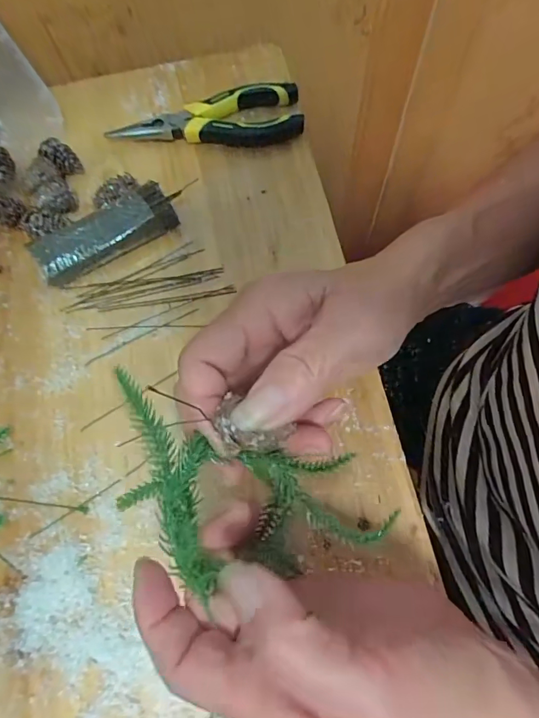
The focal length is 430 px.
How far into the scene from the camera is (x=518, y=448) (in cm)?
25.6

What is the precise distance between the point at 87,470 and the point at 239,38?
0.45 metres

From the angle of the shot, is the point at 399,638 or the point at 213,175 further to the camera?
the point at 213,175

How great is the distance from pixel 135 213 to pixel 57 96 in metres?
0.18

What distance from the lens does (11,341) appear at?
1.008 feet

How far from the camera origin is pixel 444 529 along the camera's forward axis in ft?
1.15

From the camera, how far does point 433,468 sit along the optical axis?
1.210ft

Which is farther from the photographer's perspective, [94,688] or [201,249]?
[201,249]

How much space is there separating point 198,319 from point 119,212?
98 mm

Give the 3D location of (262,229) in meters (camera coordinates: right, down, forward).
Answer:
(-0.006, -0.102, 0.334)

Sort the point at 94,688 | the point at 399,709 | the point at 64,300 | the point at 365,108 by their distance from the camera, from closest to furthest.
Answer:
the point at 399,709 → the point at 94,688 → the point at 64,300 → the point at 365,108

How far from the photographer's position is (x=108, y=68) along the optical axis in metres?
0.45

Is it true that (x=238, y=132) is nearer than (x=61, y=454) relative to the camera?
No

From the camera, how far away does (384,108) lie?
588 millimetres

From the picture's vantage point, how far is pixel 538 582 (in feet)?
0.81

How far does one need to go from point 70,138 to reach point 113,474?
0.29 metres

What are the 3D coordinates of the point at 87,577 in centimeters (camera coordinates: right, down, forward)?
(-10.8, 13.0, 25.2)

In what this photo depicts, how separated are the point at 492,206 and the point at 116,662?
1.089 feet

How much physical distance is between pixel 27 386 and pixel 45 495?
76 mm

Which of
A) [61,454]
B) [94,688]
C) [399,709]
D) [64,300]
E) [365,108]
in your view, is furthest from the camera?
[365,108]

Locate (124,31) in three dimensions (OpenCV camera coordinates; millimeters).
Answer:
(-142, -322, 418)

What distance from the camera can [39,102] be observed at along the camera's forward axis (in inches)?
13.90

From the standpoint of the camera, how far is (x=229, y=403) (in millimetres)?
167
